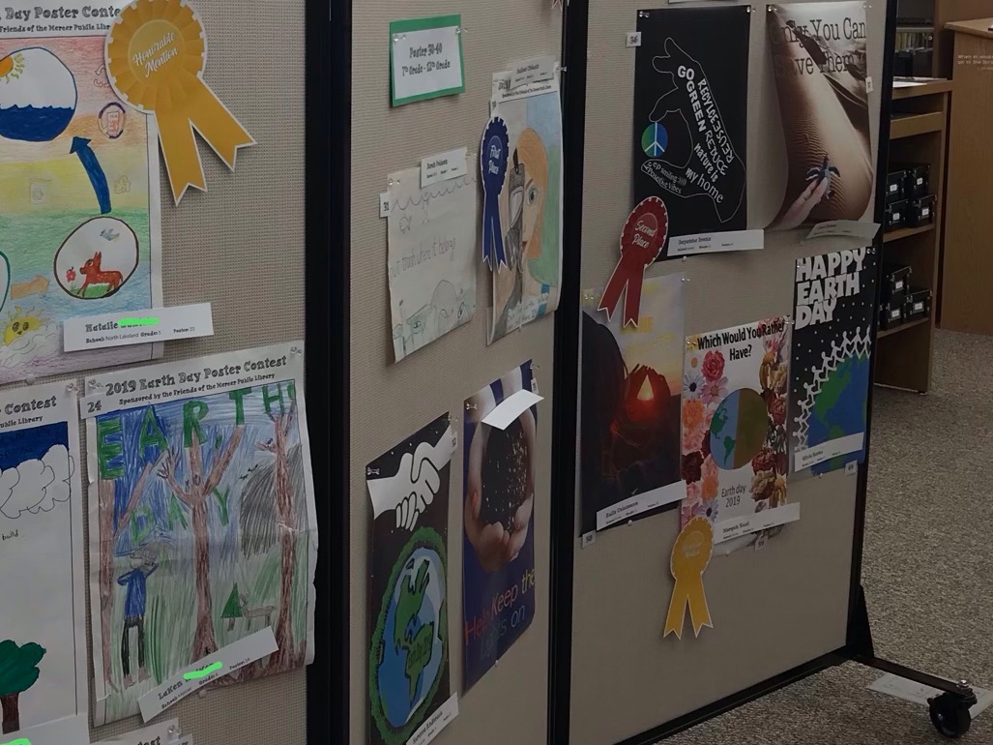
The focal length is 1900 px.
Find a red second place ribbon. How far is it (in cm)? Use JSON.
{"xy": [635, 257], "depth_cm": 283.6}
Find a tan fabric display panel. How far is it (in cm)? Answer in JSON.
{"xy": [428, 381], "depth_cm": 238.3}
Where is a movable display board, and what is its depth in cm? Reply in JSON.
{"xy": [438, 272], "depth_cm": 235.6}
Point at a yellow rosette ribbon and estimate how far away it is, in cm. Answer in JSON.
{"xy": [172, 85], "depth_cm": 200.8}
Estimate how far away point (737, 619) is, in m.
3.157
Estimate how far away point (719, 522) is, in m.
3.074
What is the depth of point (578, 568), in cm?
285.9
